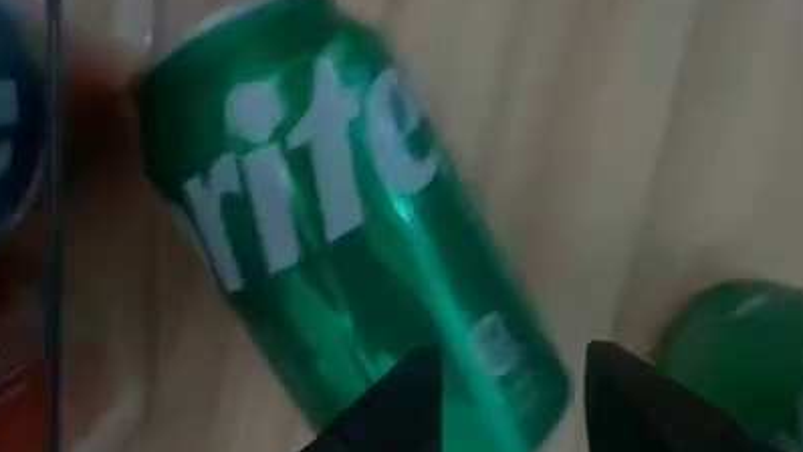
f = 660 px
How far are the tips of the gripper jaws from the fallen can near [350, 237], in m? Return JSON.
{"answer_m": 0.043}
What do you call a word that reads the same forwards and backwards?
It is called a palindrome, and "level" is one example.
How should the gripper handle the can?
It should grip the can gently around its sides, since a thin metal can may dent if squeezed too hard.
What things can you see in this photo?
I can see a green can with white lettering, a rounded green object at the right, some blurry blue and red items at the left, and dark gripper tips, with a light wood-like surface behind them.
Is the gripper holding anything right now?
It doesn't appear to be holding anything, though one dark fingertip overlaps the lower part of the can in this view, so I can't tell if they are touching.
